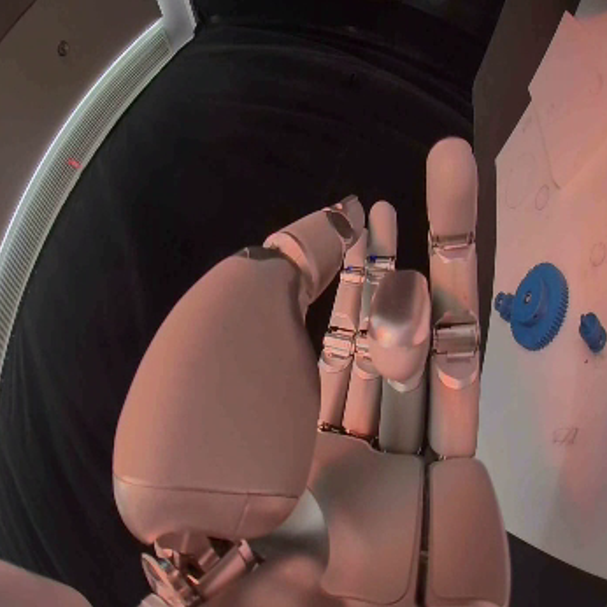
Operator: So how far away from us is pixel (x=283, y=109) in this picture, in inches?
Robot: 28.4 in.
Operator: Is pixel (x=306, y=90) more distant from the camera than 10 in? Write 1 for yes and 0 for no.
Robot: 1
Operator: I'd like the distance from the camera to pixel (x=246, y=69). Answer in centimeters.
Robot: 81.3 cm.
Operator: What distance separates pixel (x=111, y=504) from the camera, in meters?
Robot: 0.504 m.
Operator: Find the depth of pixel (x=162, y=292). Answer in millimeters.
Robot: 624 mm.
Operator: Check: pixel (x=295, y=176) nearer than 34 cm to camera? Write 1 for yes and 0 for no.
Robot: 0
